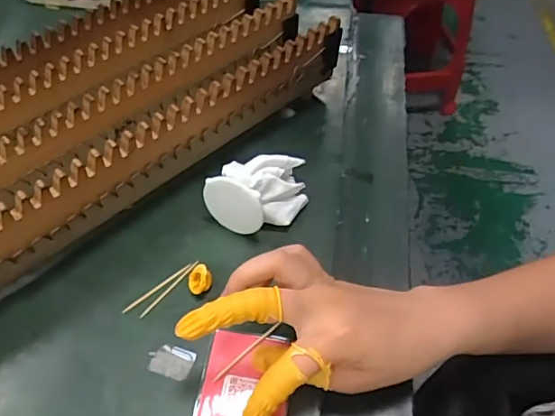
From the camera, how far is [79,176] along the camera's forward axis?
0.34 metres

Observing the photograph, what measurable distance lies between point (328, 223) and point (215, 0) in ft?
0.83

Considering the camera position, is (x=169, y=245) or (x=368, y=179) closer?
(x=169, y=245)

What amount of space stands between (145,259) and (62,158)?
105 millimetres

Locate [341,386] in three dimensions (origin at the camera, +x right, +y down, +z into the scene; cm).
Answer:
(3.8, 11.0, 31.0)

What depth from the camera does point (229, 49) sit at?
0.46m

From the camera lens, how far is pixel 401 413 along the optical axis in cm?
33.4

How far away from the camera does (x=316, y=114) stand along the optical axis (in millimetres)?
504

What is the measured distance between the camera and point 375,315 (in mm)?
312

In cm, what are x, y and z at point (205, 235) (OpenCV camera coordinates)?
(-6.1, 2.2, 40.4)

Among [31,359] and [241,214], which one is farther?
[241,214]

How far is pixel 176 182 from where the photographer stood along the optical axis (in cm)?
41.4

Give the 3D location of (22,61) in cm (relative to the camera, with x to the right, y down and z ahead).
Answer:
(-22.7, -12.9, 42.6)

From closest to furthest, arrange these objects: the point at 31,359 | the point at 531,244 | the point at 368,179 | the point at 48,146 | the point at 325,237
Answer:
the point at 31,359, the point at 48,146, the point at 325,237, the point at 368,179, the point at 531,244

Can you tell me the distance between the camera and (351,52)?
0.58m

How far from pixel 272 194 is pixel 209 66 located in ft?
0.47

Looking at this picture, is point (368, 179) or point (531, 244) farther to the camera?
point (531, 244)

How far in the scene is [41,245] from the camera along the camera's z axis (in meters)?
0.34

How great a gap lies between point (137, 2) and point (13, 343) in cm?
33.7

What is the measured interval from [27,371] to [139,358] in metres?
0.07

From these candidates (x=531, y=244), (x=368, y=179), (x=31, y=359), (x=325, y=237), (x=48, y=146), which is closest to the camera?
(x=31, y=359)

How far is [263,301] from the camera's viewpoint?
29.3 centimetres

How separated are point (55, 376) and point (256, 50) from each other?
335 millimetres
